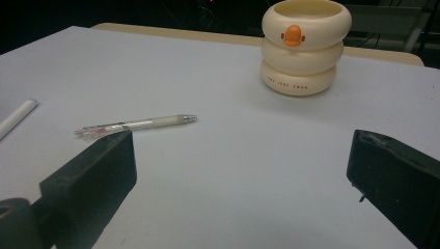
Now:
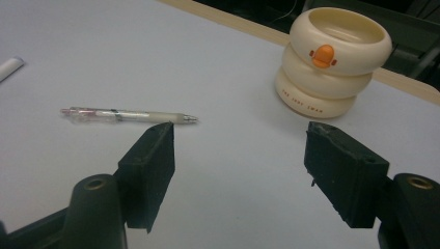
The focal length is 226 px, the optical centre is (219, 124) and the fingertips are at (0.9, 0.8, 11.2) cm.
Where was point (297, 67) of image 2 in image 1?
[275, 53]
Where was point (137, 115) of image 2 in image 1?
[142, 123]
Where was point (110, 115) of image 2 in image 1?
[118, 128]
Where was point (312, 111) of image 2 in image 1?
[299, 89]
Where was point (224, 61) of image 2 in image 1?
[213, 68]
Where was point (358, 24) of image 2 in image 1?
[319, 8]
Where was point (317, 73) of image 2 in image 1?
[292, 53]
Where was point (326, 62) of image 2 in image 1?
[296, 40]
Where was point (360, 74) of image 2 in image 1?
[331, 44]
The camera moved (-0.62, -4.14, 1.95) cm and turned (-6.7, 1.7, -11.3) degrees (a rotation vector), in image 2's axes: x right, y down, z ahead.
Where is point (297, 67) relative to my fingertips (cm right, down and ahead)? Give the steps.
Same point in image 1: (275, 53)
Lens distortion: small
Corrected for the turn = (275, 53) rotated by (6.7, -1.7, 11.3) degrees = (286, 36)
Shift in y = 36 - 67 = -31 px
Pixels from centre = 36 - 124 = -88 px
Depth = (focal length * move down - pixels from centre * move ahead) / shift = (226 * (-4.14) - (-88) * 1.95) / (-31) = (-935.64 - (-171.6)) / (-31) = -764.04 / (-31) = 24.6 cm
Right of the camera = (x - centre x) * depth / focal length = (297 - 219) * 24.6 / 226 = 8.5 cm
Down from the camera = (y - centre y) * depth / focal length = (67 - 124) * 24.6 / 226 = -6.2 cm
Offset = (right, down, depth) - fingertips = (8.5, -6.2, 24.6) - (0.9, 0.8, 11.2) = (7.6, -7.0, 13.4) cm
Would the fingertips close on that exact spot? no
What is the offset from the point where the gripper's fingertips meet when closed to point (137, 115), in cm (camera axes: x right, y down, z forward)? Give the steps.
Same point in image 1: (142, 123)
Lens distortion: small
Corrected for the turn = (142, 123) rotated by (6.7, -1.7, 11.3) degrees = (138, 80)
Shift in y = 80 - 115 = -35 px
Pixels from centre = 80 - 124 = -44 px
Depth = (focal length * move down - pixels from centre * move ahead) / shift = (226 * (-4.14) - (-44) * 1.95) / (-35) = (-935.64 - (-85.8)) / (-35) = -849.84 / (-35) = 24.3 cm
Right of the camera = (x - centre x) * depth / focal length = (137 - 219) * 24.3 / 226 = -8.8 cm
Down from the camera = (y - centre y) * depth / focal length = (115 - 124) * 24.3 / 226 = -1.0 cm
Offset = (right, down, depth) - fingertips = (-8.8, -1.0, 24.3) - (0.9, 0.8, 11.2) = (-9.7, -1.8, 13.1) cm
Would the fingertips close on that exact spot? no
